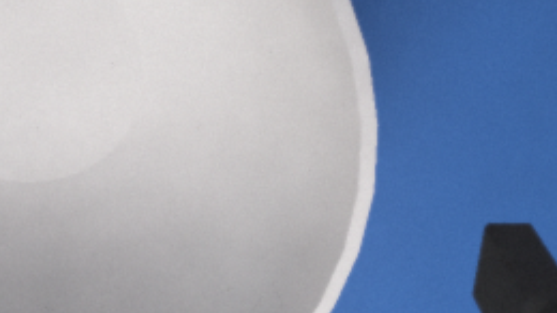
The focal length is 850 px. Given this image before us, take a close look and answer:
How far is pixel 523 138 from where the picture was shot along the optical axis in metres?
0.237

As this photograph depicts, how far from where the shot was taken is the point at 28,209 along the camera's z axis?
0.735 ft

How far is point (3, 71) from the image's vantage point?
0.690 ft

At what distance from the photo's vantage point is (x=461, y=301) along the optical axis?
0.843 feet

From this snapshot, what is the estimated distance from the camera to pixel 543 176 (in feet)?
0.796

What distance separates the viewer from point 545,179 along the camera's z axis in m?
0.243

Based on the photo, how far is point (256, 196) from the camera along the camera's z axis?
0.669 ft
